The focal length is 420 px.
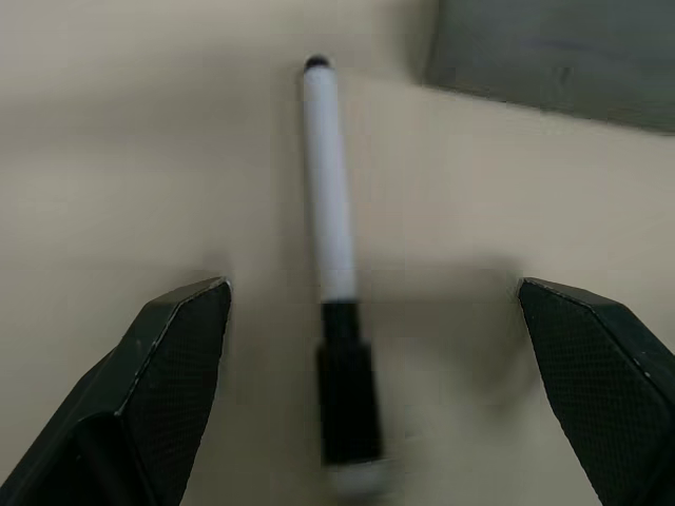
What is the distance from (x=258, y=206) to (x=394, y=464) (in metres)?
0.073

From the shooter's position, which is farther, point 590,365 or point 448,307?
point 448,307

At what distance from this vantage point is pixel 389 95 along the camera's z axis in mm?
124

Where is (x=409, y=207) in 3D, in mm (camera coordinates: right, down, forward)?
(20, -13, 114)

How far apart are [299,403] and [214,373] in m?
0.023

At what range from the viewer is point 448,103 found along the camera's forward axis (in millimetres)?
124

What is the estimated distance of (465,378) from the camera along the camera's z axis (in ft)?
0.330

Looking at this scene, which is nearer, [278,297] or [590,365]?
[590,365]

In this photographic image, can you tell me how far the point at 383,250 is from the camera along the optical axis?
110 millimetres

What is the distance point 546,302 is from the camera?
88 mm

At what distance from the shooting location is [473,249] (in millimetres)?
111

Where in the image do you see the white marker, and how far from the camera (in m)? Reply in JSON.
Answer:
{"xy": [334, 285], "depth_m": 0.104}

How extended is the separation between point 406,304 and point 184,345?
5.6cm

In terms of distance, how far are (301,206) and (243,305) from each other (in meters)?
0.031

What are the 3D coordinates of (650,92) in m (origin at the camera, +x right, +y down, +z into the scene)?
(0.087, -0.046, 0.113)

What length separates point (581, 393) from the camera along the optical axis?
0.246 feet

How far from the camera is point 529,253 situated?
11.1cm

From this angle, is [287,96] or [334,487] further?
[287,96]
